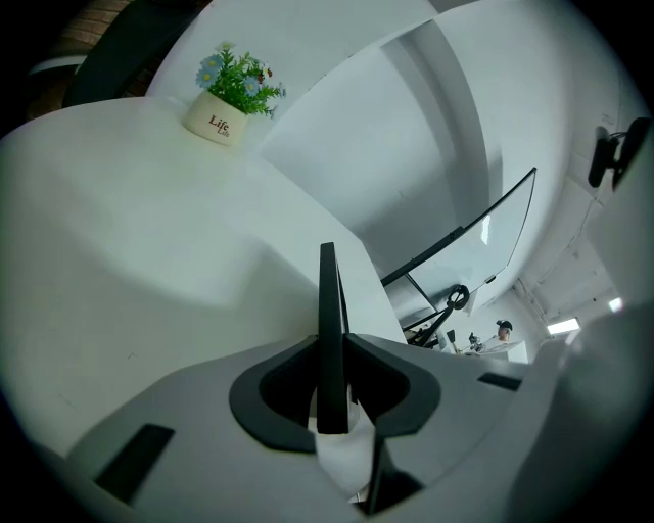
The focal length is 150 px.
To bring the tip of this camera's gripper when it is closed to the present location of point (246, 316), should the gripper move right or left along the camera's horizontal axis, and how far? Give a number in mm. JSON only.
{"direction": "left", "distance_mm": 80}

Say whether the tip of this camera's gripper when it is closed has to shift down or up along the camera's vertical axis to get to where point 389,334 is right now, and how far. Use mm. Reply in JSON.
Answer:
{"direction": "down", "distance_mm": 117}

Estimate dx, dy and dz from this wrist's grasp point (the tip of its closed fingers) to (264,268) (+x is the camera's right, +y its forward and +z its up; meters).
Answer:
(-0.083, 0.060, 0.046)

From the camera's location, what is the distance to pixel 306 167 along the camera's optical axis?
55.0cm

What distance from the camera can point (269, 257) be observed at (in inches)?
7.30

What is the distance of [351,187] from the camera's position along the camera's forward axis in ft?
2.127

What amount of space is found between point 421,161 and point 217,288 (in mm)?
863

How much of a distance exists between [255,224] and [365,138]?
580 mm

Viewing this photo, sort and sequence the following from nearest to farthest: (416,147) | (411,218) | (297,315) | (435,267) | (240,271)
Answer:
(240,271) < (297,315) < (416,147) < (435,267) < (411,218)

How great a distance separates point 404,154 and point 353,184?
0.269 meters

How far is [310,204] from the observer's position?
0.430m

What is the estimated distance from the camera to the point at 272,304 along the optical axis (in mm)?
149

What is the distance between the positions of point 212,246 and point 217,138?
0.856 ft

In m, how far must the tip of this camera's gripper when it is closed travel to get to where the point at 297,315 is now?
0.072

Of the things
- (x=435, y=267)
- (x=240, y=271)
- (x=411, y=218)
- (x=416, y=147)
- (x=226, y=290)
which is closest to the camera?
(x=226, y=290)

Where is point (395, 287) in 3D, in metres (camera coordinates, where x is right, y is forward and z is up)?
(0.641, 1.413, -0.253)

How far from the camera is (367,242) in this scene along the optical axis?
0.903m

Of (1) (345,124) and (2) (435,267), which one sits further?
(2) (435,267)

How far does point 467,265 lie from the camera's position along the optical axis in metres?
0.767

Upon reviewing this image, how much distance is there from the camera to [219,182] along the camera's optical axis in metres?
0.183

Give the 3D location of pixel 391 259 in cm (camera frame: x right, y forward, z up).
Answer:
(44.4, 105.5, 1.1)

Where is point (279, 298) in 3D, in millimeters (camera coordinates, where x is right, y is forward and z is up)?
(-55, 161, -41)

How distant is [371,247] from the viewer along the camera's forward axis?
0.939 meters

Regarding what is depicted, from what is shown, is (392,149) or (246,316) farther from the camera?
(392,149)

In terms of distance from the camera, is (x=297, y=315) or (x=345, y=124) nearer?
(x=297, y=315)

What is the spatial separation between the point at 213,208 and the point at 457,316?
4.384 m

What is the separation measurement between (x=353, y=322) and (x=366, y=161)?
2.054ft
